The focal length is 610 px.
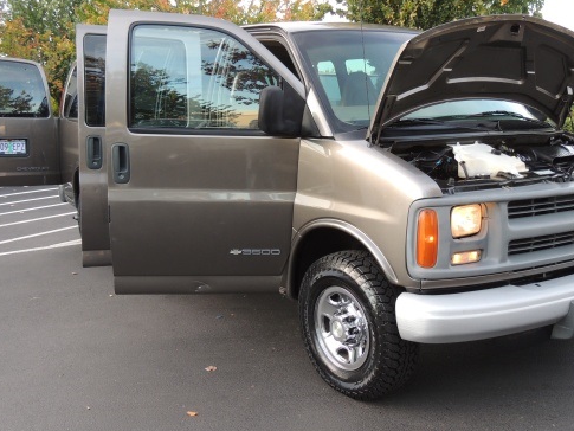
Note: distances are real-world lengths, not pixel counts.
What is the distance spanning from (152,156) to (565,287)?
8.09 feet

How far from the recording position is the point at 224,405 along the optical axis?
11.4 ft

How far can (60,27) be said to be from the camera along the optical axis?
2469 centimetres

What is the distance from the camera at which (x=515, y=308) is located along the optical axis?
295cm

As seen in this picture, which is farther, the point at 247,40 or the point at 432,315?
the point at 247,40

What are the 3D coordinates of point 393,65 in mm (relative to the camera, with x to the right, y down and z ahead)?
(563, -791, 3168)

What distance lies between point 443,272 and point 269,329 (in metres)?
1.96

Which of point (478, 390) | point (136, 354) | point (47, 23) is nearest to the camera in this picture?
point (478, 390)

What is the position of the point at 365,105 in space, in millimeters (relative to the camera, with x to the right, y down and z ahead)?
(486, -682, 3746)

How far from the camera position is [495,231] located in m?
3.02

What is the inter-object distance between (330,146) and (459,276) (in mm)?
1029

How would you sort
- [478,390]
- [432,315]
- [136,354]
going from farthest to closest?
[136,354] > [478,390] > [432,315]

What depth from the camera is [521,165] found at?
3.33 metres

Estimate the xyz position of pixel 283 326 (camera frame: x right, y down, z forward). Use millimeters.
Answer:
(-26, 840, 4656)

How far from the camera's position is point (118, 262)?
381 cm

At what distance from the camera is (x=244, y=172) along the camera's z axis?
145 inches

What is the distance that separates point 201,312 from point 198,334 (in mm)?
490

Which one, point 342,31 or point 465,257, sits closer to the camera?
point 465,257

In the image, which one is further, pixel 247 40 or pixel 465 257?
pixel 247 40

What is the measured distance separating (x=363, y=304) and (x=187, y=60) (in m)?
1.87

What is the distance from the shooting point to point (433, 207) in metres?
2.90

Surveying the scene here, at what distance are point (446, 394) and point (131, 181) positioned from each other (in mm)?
2250

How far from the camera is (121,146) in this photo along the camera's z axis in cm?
373
